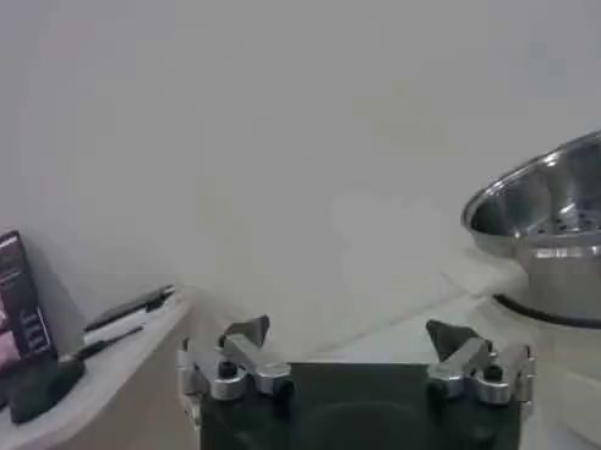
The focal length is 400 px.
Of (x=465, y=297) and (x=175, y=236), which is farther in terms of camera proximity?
(x=175, y=236)

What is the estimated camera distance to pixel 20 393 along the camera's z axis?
1.731ft

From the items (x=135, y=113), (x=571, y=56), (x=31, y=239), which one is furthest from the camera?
(x=31, y=239)

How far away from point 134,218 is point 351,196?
1.328 feet

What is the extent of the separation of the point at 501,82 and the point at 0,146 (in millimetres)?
892

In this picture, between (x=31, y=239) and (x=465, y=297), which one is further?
(x=31, y=239)

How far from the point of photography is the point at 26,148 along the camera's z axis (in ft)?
2.54

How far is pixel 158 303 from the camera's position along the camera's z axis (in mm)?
713

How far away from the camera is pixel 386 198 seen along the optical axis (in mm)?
696

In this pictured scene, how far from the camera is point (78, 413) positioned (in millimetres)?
449

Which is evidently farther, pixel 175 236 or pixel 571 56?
pixel 175 236

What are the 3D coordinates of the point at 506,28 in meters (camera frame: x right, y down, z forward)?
(0.325, -0.310, 0.611)

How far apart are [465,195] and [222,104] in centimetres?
44.7

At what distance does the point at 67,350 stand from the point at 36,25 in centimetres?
60.4

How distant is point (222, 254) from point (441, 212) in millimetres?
403

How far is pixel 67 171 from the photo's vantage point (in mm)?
771

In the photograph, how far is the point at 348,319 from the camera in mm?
751

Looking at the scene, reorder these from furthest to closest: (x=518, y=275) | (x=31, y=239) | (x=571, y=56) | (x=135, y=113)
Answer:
1. (x=31, y=239)
2. (x=135, y=113)
3. (x=571, y=56)
4. (x=518, y=275)

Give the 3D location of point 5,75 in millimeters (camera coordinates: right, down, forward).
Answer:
(-519, -265, 749)

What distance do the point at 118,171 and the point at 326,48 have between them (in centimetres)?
43.1

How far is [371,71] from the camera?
0.66 m

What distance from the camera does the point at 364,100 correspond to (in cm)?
66.9

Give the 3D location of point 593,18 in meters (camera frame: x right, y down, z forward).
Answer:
(0.451, -0.318, 0.587)
